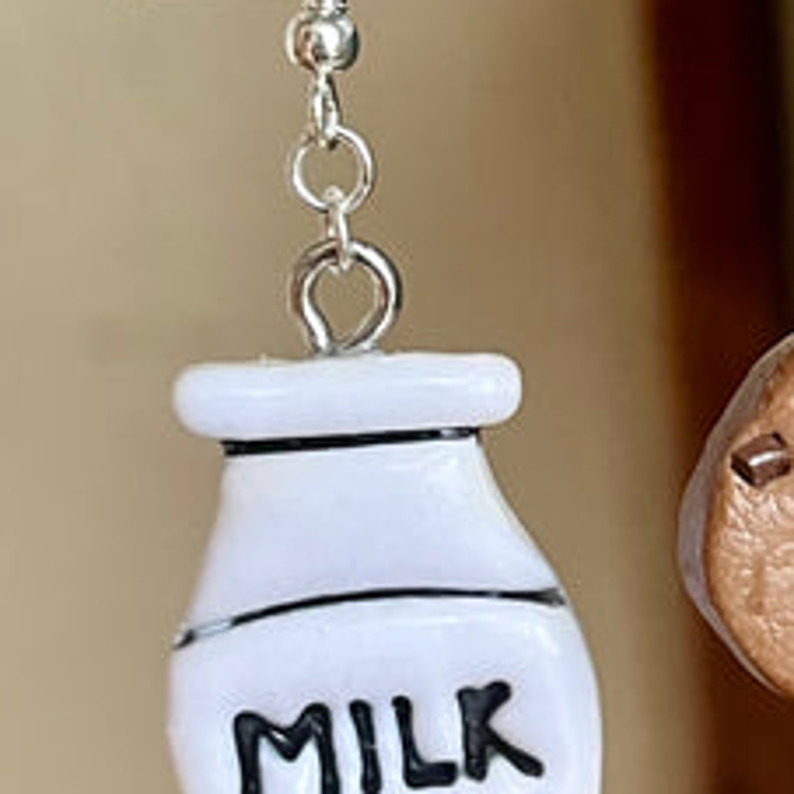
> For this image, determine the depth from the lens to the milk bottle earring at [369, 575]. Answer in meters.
0.173m
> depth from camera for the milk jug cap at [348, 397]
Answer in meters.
0.171m
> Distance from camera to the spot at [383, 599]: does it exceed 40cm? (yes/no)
No
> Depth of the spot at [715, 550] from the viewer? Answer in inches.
6.8in
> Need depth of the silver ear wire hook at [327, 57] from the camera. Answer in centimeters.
17.3cm
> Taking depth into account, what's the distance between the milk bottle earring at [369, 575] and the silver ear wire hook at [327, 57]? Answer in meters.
0.025m
